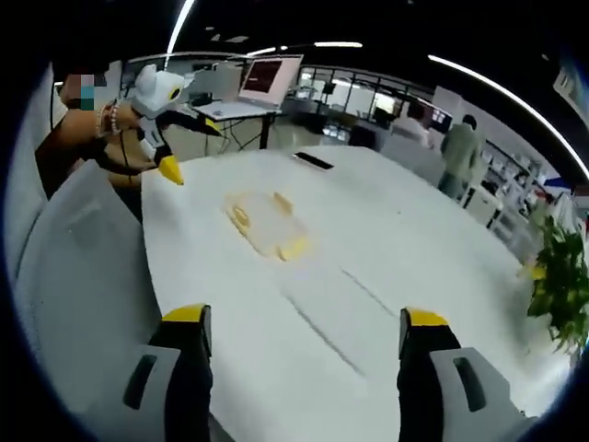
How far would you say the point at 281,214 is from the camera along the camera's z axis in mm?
393

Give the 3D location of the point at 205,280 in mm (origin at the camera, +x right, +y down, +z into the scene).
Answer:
(-134, 79, 242)

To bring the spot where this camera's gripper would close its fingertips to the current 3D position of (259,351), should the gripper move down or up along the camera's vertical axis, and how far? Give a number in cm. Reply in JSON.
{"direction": "down", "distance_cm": 9.1}

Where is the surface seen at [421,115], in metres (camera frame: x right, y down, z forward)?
(1.758, -1.580, 2.120)

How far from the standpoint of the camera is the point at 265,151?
2.225 ft

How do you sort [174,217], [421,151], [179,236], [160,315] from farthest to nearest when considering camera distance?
1. [421,151]
2. [174,217]
3. [179,236]
4. [160,315]

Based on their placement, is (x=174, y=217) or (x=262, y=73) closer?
(x=174, y=217)

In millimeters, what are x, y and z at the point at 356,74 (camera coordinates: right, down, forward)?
(1336, -3619, 3551)

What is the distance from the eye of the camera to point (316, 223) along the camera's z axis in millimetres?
396

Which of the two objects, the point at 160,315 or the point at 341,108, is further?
the point at 341,108

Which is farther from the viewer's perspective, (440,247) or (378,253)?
(440,247)

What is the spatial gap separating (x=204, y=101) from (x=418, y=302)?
41.25 inches

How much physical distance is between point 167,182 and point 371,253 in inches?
19.80

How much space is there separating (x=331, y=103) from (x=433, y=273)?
16.082 ft

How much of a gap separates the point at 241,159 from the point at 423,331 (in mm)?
625

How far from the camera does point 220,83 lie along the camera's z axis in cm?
388.4

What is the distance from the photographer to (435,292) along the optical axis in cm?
30.5

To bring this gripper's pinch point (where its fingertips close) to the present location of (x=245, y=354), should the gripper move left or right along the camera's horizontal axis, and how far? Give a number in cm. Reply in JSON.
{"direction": "left", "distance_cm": 7.5}

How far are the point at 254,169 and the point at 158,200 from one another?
0.927ft

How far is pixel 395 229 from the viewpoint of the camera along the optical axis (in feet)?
1.465

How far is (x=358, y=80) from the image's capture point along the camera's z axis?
361.2 cm

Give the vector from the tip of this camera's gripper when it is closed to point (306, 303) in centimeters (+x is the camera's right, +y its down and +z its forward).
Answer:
(-0.4, 5.4, 12.5)

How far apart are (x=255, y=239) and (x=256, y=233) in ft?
0.054

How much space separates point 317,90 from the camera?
411.6 centimetres

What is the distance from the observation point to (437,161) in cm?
113.1

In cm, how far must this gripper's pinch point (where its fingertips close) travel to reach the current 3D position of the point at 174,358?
9.8

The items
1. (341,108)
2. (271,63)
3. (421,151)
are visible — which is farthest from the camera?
(341,108)
